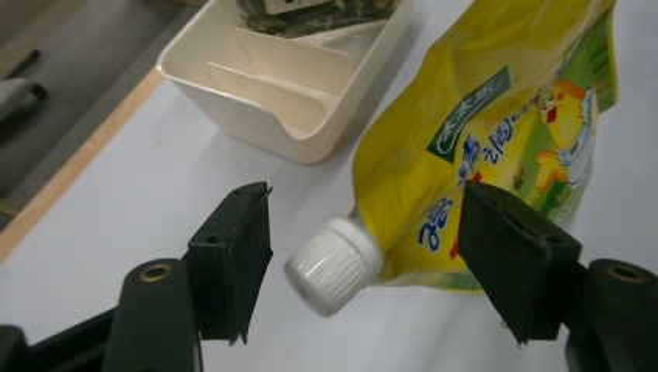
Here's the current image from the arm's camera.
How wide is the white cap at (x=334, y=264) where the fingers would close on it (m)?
0.024
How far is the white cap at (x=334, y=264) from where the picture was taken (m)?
0.087
